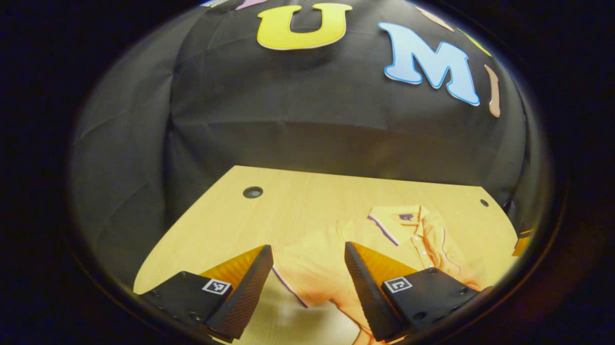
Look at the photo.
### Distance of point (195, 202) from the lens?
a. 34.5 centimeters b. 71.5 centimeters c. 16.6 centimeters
a

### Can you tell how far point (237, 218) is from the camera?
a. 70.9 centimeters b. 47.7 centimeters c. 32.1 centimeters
c

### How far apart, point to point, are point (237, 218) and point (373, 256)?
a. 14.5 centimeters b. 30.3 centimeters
b

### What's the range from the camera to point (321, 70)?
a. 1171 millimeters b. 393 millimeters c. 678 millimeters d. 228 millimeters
b

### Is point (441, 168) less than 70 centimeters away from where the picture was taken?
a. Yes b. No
a

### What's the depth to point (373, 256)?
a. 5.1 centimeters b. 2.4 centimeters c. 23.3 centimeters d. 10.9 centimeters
d

